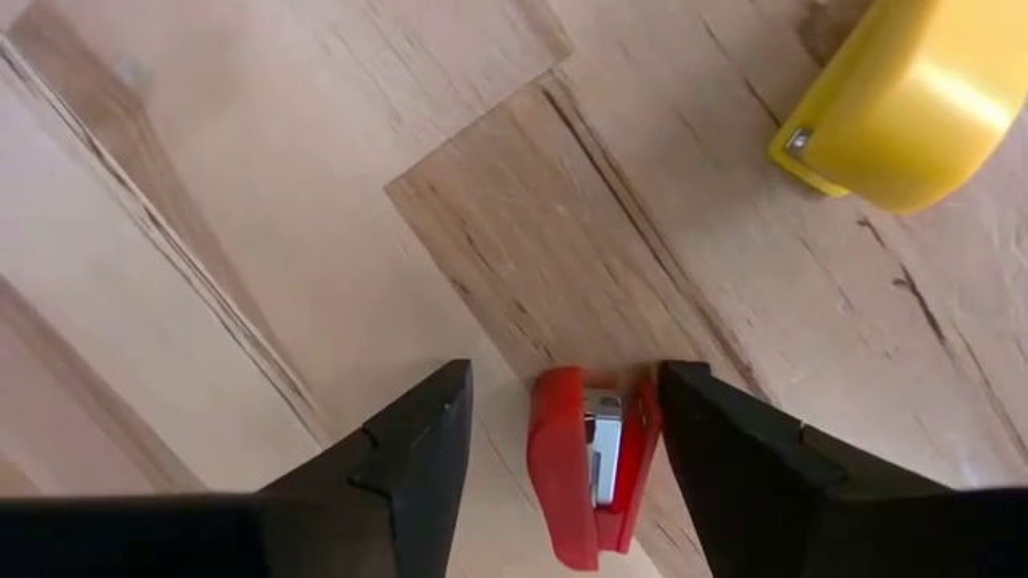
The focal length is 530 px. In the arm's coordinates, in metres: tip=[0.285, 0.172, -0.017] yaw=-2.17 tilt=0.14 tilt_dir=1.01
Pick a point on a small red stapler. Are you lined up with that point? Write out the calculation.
Small red stapler: at (593, 463)
Spot straight below the gripper: (572, 381)
Error right in the picture ≈ 0.005 m
Error up in the picture ≈ -0.011 m
Picture right, in the arm's axes = (cos(yaw), sin(yaw)) = (cos(-2.17), sin(-2.17)) = (-0.564, -0.826)
Picture up, in the arm's axes = (-sin(yaw), cos(yaw)) = (0.826, -0.564)
Move = error right × picture right + error up × picture up = 0.005 × (-0.564, -0.826) + (-0.011) × (0.826, -0.564) = (-0.012, 0.002) m
New position = tip + move = (0.285, 0.172) + (-0.012, 0.002) = (0.273, 0.174) m
Distance to move = √((-0.012)² + 0.002²) = 0.012 m
Lined up (within 0.02 m)? 0.012 < 0.02, so yes
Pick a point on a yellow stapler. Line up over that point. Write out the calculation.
Yellow stapler: at (900, 103)
Spot straight below the gripper: (572, 381)
Error right in the picture ≈ 0.042 m
Error up in the picture ≈ 0.055 m
Picture right, in the arm's axes = (cos(yaw), sin(yaw)) = (cos(-2.17), sin(-2.17)) = (-0.564, -0.826)
Picture up, in the arm's axes = (-sin(yaw), cos(yaw)) = (0.826, -0.564)
Move = error right × picture right + error up × picture up = 0.042 × (-0.564, -0.826) + 0.055 × (0.826, -0.564) = (0.022, -0.066) m
New position = tip + move = (0.285, 0.172) + (0.022, -0.066) = (0.307, 0.106) m
Distance to move = √(0.022² + (-0.066)²) = 0.070 m
Lined up to begin with (within 0.02 m)? 0.070 ≥ 0.02, so no
